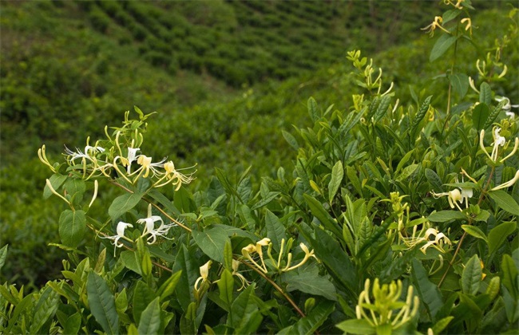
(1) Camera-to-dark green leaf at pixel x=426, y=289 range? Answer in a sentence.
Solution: It's 689mm away.
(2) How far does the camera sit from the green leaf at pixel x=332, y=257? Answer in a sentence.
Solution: The depth is 682mm.
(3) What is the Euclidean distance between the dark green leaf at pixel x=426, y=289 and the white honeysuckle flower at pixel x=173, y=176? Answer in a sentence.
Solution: That's roughly 269mm.
